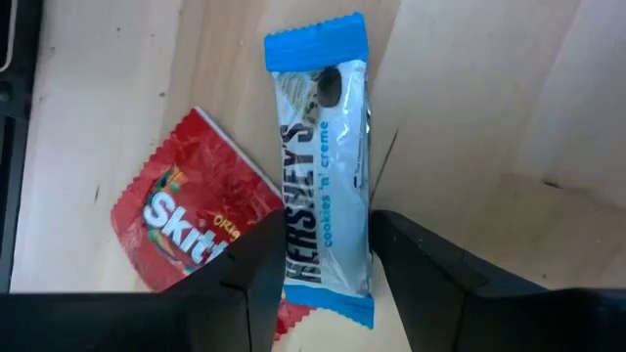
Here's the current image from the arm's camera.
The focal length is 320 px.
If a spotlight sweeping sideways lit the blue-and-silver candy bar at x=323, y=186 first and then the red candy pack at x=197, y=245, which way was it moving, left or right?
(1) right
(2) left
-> (2)
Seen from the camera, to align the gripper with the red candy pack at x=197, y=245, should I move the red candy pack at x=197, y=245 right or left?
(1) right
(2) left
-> (1)
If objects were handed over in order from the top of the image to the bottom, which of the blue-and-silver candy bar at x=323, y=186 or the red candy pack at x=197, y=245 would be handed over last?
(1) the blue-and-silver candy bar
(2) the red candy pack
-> (2)
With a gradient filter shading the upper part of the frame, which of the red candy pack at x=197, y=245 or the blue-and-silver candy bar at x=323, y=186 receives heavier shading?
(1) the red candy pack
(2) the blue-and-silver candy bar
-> (2)
